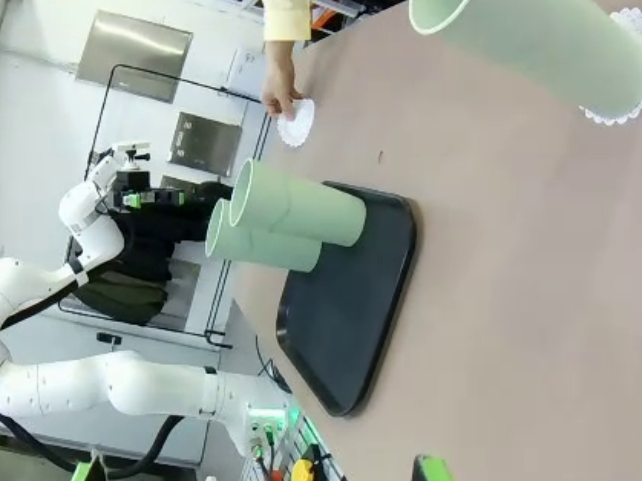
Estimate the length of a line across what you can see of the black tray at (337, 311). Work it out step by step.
True size ≈ 26.3 cm
Edges: (311, 389), (376, 192)
Size in the image = √((376 − 311)² + (389 − 192)²) = 207 px
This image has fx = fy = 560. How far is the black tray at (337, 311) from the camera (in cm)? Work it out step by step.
Depth = focal length × true size / size in the image = 560 × 26.3 / 207 = 71.1 cm
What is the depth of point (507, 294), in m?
0.409
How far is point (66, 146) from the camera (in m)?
4.126
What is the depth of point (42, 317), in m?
4.378
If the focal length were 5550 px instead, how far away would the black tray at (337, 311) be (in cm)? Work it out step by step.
Depth = focal length × true size / size in the image = 5550 × 26.3 / 207 = 705.1 cm
